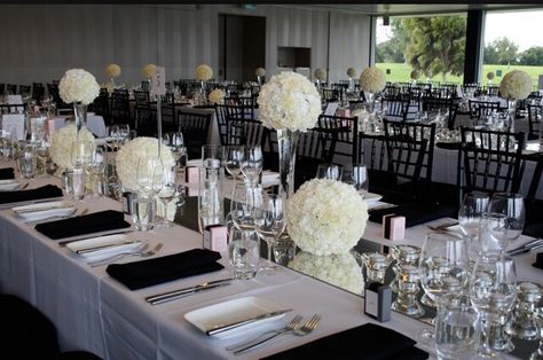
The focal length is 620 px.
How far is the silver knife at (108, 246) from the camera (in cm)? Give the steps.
Edge pixels: (75, 252), (140, 242)
Actual size across the view ~ 23.2 cm
Size in the image = sqrt((140 - 75)**2 + (252 - 242)**2) = 66 px
Depth = focal length * actual size / size in the image = 620 * 23.2 / 66 = 217.9 cm
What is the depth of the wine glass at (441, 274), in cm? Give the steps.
Edge pixels: (438, 230), (438, 309)
Actual size across the view ~ 20.4 cm
Size in the image = 309 - 230 = 79 px
Depth = focal length * actual size / size in the image = 620 * 20.4 / 79 = 160.1 cm
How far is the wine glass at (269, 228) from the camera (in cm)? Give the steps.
Edge pixels: (269, 193), (269, 270)
Actual size across the view ~ 27.6 cm
Size in the image = 270 - 193 = 77 px
Depth = focal length * actual size / size in the image = 620 * 27.6 / 77 = 222.2 cm
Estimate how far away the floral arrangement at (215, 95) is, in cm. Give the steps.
Edge pixels: (208, 96), (224, 96)
Actual size across the view ~ 25.0 cm
Size in the image = 224 - 208 = 16 px
Depth = focal length * actual size / size in the image = 620 * 25.0 / 16 = 968.8 cm
